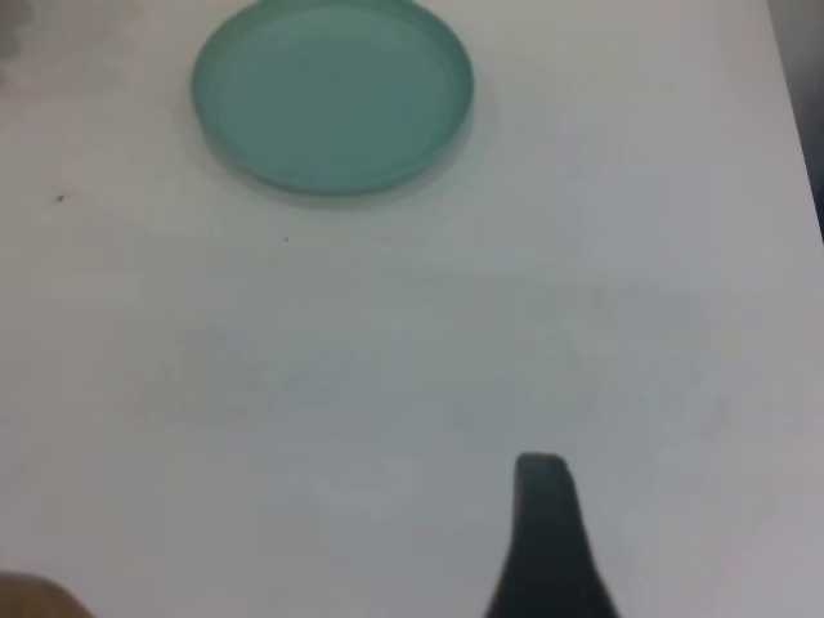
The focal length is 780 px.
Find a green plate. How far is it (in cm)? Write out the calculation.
Position in the image: (325, 95)
Opposite edges: (193, 97), (471, 97)
Span in pixels = 471 − 193 = 278 px
Physical span ≈ 20.1 cm
Distance from the camera = focal length × physical span / span in pixels = 780 × 20.1 / 278 = 56.4 cm
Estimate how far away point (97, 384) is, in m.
0.463
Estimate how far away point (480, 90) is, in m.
0.593
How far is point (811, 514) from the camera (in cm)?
43.3
